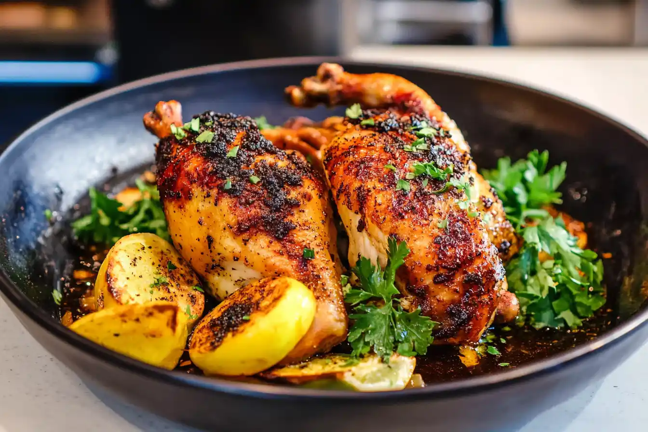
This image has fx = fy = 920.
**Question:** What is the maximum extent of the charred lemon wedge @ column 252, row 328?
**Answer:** 6.0 cm

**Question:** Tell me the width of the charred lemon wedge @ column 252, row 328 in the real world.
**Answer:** 3.6 cm

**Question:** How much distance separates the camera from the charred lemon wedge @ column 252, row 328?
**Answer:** 39.7 cm

